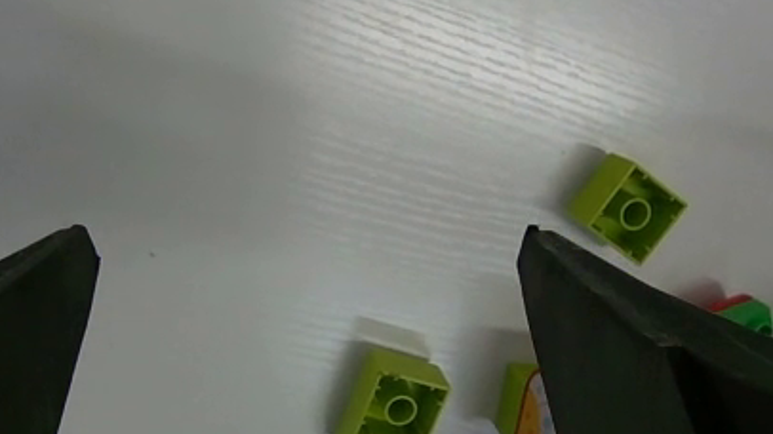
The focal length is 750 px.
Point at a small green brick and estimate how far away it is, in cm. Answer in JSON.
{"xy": [621, 206], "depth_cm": 29.2}
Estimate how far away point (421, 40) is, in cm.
28.5
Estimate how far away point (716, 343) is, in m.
0.086
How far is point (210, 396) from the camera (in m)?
0.303
